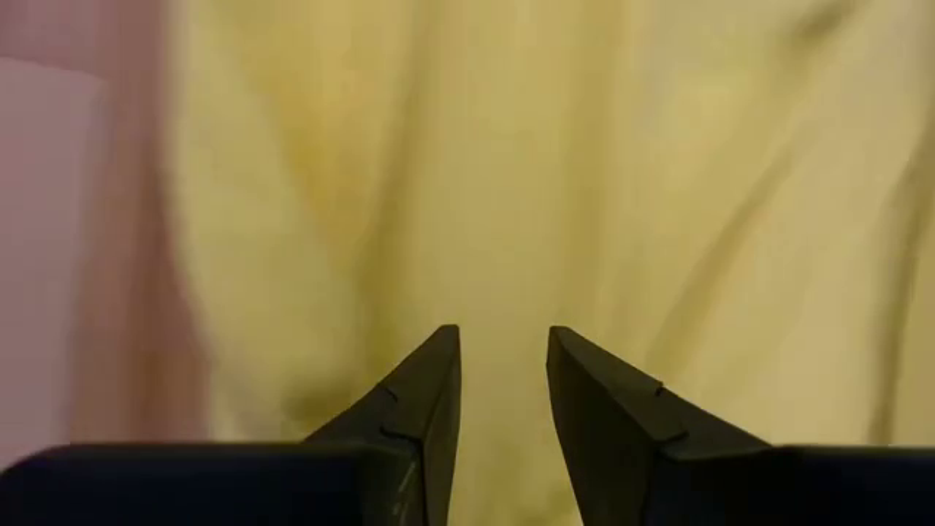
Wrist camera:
required vertical TCP shift to the yellow cloth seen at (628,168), wrist frame = up: 32 millimetres
camera-to-yellow cloth distance = 162 millimetres
the yellow cloth left-right relation to gripper = right
